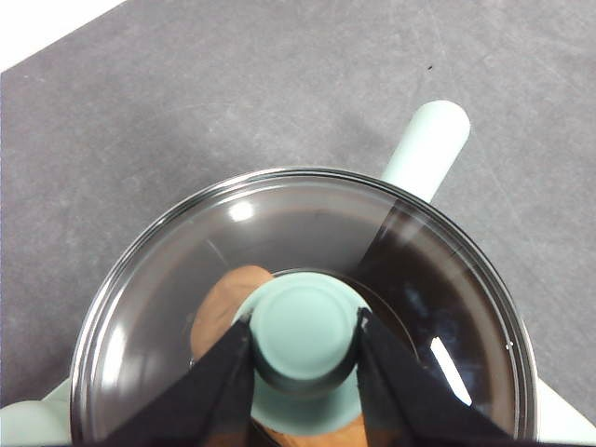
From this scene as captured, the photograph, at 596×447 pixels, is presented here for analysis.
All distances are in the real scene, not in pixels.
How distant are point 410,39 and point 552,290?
269 mm

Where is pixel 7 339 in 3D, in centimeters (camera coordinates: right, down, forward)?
(-20.8, 8.1, 29.7)

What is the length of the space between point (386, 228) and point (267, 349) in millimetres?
89

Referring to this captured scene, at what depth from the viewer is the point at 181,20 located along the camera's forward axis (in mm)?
437

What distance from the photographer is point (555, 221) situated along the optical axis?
33.5 cm

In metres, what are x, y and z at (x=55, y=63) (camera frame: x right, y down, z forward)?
(-0.243, -0.156, 0.414)

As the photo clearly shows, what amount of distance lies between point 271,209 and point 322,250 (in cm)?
2.8

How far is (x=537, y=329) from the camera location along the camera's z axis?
0.298 m

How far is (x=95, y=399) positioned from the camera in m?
0.145

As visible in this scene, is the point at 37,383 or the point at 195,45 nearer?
the point at 37,383

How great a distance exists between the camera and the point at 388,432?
0.089 m

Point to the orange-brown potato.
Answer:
(231,297)

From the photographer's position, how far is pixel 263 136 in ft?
1.220

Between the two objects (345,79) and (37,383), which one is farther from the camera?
(345,79)

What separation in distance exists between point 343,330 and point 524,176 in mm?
307

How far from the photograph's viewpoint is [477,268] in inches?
6.52

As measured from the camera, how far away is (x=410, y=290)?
0.577 feet

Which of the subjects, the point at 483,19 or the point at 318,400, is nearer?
the point at 318,400
